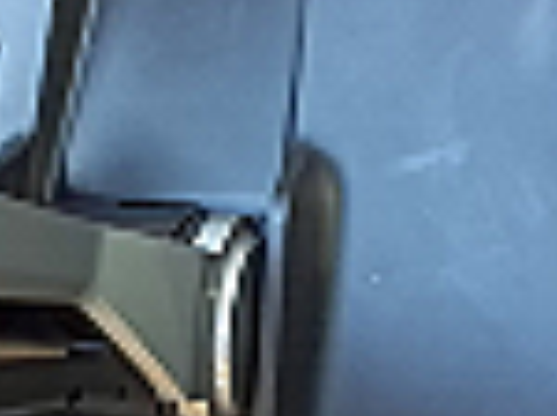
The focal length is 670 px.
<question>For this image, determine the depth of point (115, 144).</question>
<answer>Roughly 0.497 metres</answer>
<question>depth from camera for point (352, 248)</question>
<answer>Roughly 0.402 metres</answer>
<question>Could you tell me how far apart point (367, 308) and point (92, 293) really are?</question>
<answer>Roughly 0.185 metres</answer>
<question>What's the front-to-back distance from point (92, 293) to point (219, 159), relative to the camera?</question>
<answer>Roughly 0.201 metres</answer>
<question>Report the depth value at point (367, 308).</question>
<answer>Roughly 0.394 metres</answer>
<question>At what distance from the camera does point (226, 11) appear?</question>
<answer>Roughly 0.485 metres</answer>
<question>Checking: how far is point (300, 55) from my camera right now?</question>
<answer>Roughly 0.443 metres</answer>
